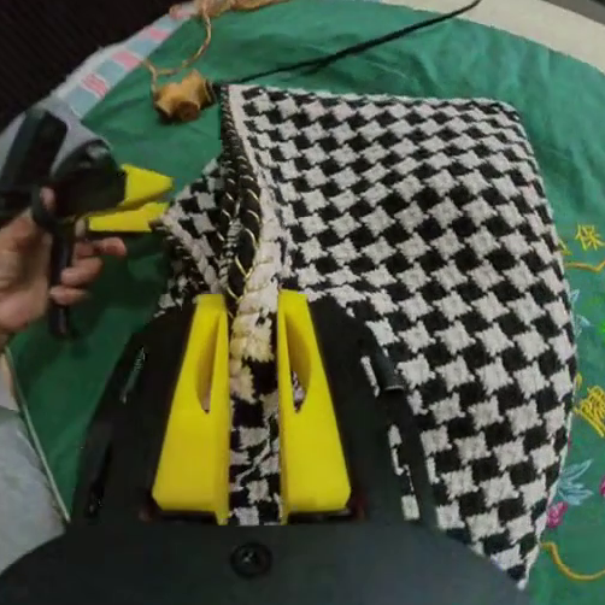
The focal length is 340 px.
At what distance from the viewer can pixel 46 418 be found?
326 mm

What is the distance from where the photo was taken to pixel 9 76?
0.535 metres

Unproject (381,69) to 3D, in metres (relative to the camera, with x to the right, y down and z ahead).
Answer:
(0.111, -0.301, 0.376)

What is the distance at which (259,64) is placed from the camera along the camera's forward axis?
458 mm

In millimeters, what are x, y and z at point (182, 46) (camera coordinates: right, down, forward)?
(-237, -541, 559)

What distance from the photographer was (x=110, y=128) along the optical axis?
521 millimetres

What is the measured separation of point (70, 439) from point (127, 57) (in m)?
0.828

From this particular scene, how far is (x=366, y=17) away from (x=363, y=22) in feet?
0.061

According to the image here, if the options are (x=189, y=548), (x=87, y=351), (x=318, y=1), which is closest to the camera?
(x=189, y=548)

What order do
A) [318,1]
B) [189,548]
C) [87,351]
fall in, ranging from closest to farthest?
[189,548] < [87,351] < [318,1]

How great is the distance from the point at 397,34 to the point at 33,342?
671mm

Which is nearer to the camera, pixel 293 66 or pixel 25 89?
pixel 293 66

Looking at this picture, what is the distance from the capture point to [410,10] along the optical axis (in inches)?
15.91

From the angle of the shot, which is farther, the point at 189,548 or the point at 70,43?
the point at 70,43

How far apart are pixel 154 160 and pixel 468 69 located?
44.6 centimetres

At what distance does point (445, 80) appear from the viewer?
1.117 feet

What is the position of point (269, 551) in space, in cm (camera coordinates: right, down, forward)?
(-0.4, 4.0, 4.6)

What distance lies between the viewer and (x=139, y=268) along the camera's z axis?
370 mm

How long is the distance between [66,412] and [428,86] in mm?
584

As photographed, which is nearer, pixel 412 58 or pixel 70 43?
pixel 412 58

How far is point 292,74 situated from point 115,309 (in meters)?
0.408

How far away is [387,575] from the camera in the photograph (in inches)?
1.69

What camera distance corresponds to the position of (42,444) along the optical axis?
0.312m
